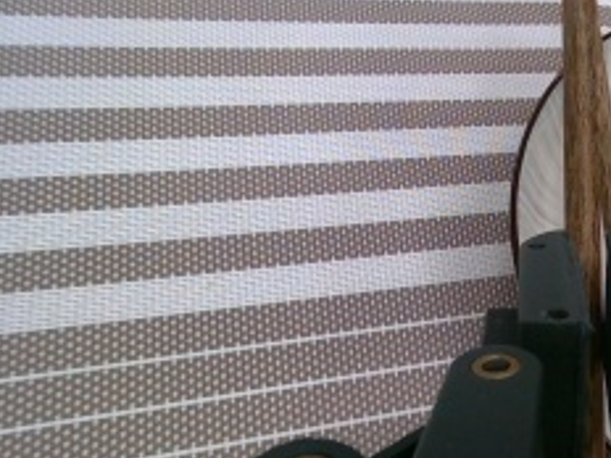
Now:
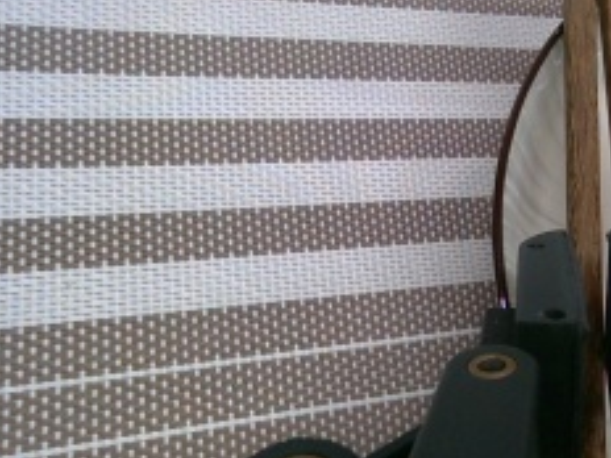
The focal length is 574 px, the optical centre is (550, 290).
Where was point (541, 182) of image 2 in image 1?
[545, 196]
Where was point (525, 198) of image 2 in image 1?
[533, 205]
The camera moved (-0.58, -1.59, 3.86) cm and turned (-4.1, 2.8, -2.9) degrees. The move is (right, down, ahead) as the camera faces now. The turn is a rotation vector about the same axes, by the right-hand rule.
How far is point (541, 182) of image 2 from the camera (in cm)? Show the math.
In image 1: (545, 196)
Lens distortion: small
With the camera's turn undone = (545, 196) rotated by (4.1, -2.8, 2.9) degrees = (523, 152)
Parallax in y = 152 − 182 = -30 px
Pixels from centre = 152 − 290 = -138 px
Depth = (focal length × move down − pixels from centre × move ahead) / parallax = (574 × (-1.59) − (-138) × 3.86) / (-30) = (-912.66 − (-532.68)) / (-30) = -379.98 / (-30) = 12.7 cm
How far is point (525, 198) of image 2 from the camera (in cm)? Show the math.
In image 1: (533, 205)
Lens distortion: small
With the camera's turn undone = (533, 205) rotated by (4.1, -2.8, 2.9) degrees = (510, 161)
Parallax in y = 161 − 198 = -37 px
Pixels from centre = 161 − 290 = -129 px
Depth = (focal length × move down − pixels from centre × move ahead) / parallax = (574 × (-1.59) − (-129) × 3.86) / (-37) = (-912.66 − (-497.94)) / (-37) = -414.72 / (-37) = 11.2 cm
